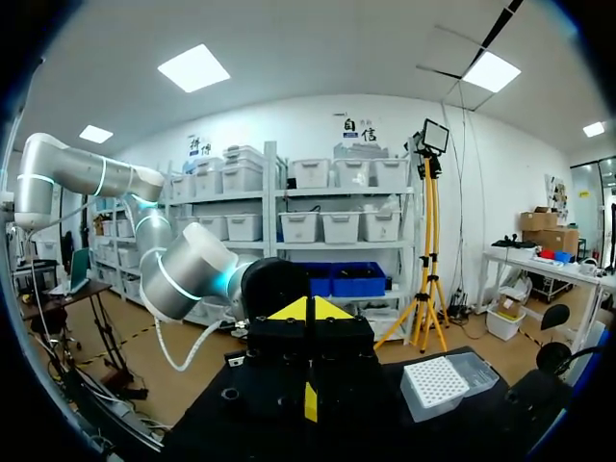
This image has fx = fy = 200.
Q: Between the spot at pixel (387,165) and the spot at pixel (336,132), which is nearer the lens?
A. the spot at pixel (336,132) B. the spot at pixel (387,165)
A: B. the spot at pixel (387,165)
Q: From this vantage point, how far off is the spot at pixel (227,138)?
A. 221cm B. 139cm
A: A. 221cm
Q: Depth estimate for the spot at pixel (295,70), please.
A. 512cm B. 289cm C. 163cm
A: C. 163cm
